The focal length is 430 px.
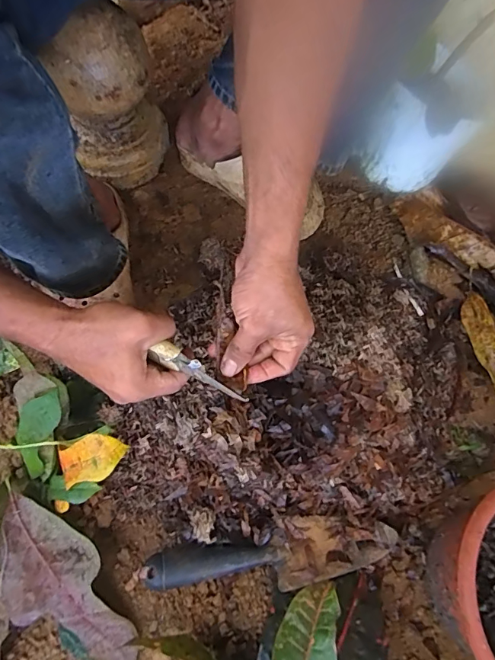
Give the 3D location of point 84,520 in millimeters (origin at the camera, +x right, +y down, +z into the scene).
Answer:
(-180, 211, 476)

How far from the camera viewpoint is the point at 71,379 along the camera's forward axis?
510 mm

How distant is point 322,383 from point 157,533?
0.244 m

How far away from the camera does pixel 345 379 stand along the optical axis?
1.565 ft

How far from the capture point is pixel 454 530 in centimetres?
44.3

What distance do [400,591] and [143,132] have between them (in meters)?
0.636

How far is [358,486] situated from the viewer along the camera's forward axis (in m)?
0.459

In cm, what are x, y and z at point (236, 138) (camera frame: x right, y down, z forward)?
(-1.4, -23.7, 53.3)

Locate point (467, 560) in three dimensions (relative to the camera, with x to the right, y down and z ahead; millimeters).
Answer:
(185, 194, 363)

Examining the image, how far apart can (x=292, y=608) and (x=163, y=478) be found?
18.1 centimetres

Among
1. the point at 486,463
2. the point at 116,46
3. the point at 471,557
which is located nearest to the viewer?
the point at 471,557

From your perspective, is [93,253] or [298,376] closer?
[93,253]

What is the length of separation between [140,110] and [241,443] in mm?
452

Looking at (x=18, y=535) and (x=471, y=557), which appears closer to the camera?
(x=471, y=557)

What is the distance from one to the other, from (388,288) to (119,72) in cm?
41.5

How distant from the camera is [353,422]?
45.6 cm

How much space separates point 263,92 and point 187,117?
0.315 metres

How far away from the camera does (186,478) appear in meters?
0.461

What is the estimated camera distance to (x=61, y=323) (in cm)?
34.6

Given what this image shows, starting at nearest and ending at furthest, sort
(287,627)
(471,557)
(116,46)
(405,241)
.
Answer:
(471,557), (287,627), (116,46), (405,241)

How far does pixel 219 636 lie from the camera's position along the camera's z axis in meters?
0.439

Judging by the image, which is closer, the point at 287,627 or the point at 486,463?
the point at 287,627

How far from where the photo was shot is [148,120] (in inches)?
22.87
